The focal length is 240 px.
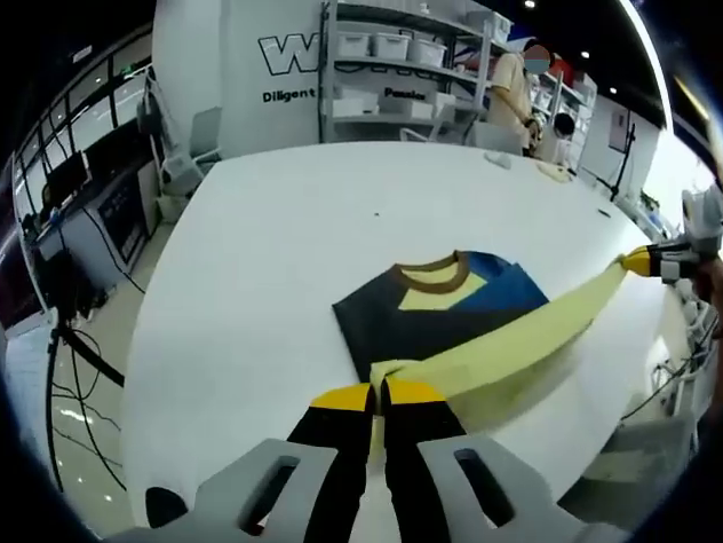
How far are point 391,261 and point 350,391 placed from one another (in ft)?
1.011

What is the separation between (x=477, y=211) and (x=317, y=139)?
7.483 ft

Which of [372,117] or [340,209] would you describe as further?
[372,117]

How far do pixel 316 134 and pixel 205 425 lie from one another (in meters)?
2.643

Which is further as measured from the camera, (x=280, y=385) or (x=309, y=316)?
(x=309, y=316)

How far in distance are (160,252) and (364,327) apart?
2.044 meters

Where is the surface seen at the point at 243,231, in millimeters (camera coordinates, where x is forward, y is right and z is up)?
(444, -239, 80)

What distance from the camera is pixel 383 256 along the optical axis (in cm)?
40.3

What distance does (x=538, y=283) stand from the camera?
36.9cm

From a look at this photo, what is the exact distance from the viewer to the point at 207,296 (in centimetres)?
32.5

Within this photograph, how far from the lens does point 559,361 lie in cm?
22.7

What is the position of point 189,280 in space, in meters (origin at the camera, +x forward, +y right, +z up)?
(0.346, -0.300, -0.015)

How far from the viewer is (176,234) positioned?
0.443 metres

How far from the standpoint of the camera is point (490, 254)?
39.5 cm

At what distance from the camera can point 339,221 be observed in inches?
18.56

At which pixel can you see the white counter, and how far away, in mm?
[280,227], 457 mm

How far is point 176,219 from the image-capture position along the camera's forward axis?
5.880ft

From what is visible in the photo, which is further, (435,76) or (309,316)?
(435,76)
